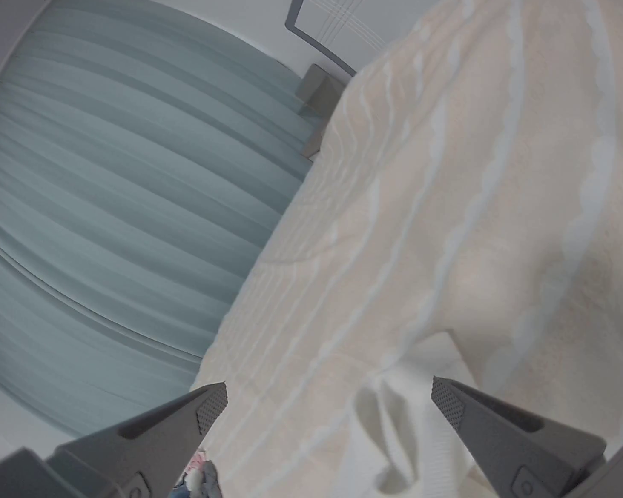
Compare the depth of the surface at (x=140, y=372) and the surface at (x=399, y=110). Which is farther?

The surface at (x=140, y=372).

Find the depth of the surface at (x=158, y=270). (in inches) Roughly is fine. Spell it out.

Forty-two inches.

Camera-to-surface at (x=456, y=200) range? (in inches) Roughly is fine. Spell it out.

Six inches.

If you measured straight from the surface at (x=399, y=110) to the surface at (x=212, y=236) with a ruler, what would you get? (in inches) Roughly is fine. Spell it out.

Forty-two inches.

